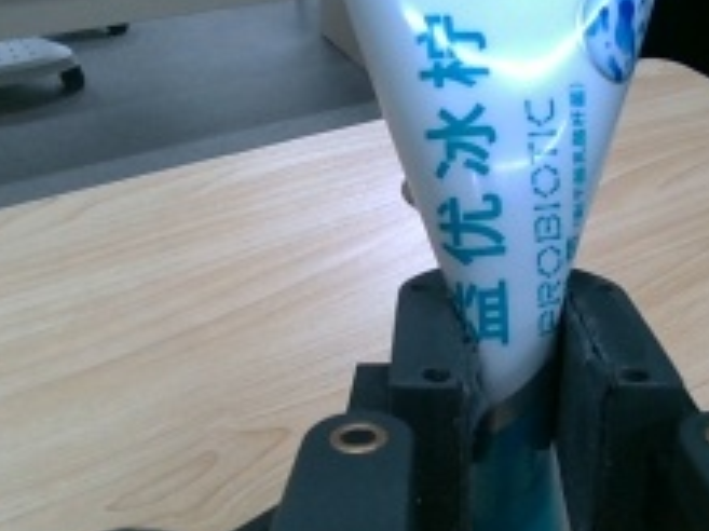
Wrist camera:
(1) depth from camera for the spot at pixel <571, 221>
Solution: 8.2 centimetres
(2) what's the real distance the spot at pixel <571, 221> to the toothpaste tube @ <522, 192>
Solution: 0.8 centimetres
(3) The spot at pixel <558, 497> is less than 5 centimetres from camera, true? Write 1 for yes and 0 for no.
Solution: 0
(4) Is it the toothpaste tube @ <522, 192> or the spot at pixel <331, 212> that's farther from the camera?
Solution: the spot at pixel <331, 212>
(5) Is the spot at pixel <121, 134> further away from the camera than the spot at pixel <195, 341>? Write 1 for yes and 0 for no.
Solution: 1
